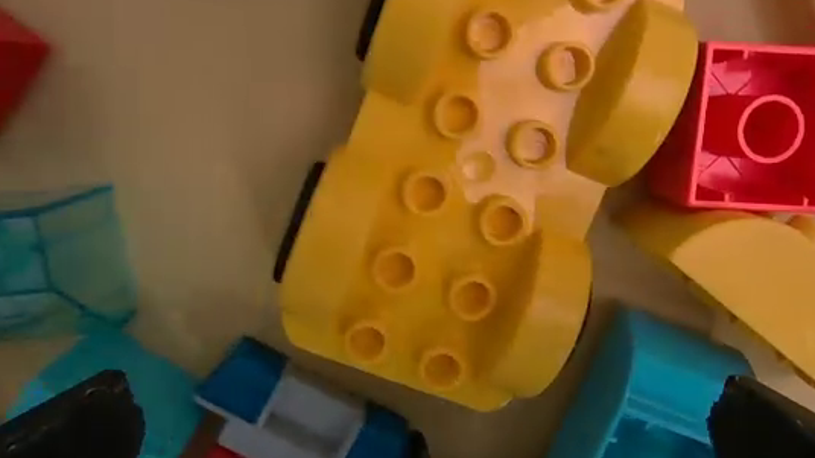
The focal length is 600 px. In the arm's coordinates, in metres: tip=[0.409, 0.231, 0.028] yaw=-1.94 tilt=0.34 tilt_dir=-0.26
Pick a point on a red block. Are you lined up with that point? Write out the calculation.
Red block: pixel (773, 134)
Going straight down, the gripper lands at: (427, 351)
Offset right in the image ~ 0.070 m
Offset up in the image ~ 0.043 m
Image right, in the arm's axes = (cos(yaw), sin(yaw)) = (cos(-1.94), sin(-1.94)) = (-0.361, -0.933)
Image up, in the arm's axes = (-sin(yaw), cos(yaw)) = (0.933, -0.361)
Move = offset right * image right + offset up * image up = 0.070 * (-0.361, -0.933) + 0.043 * (0.933, -0.361) = (0.015, -0.081) m
Target = tip + move = (0.409, 0.231) + (0.015, -0.081) = (0.424, 0.150) m
Distance to move = sqrt(0.015**2 + (-0.081)**2) = 0.082 m
Lined up (within 0.02 m)? 0.082 >= 0.02, so no
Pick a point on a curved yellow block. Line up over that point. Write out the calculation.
Curved yellow block: pixel (788, 295)
Going straight down, the gripper lands at: (427, 351)
Offset right in the image ~ 0.068 m
Offset up in the image ~ 0.012 m
Image right, in the arm's axes = (cos(yaw), sin(yaw)) = (cos(-1.94), sin(-1.94)) = (-0.361, -0.933)
Image up, in the arm's axes = (-sin(yaw), cos(yaw)) = (0.933, -0.361)
Move = offset right * image right + offset up * image up = 0.068 * (-0.361, -0.933) + 0.012 * (0.933, -0.361) = (-0.013, -0.068) m
Target = tip + move = (0.409, 0.231) + (-0.013, -0.068) = (0.396, 0.163) m
Distance to move = sqrt((-0.013)**2 + (-0.068)**2) = 0.069 m
Already lined up (within 0.02 m)? 0.069 >= 0.02, so no
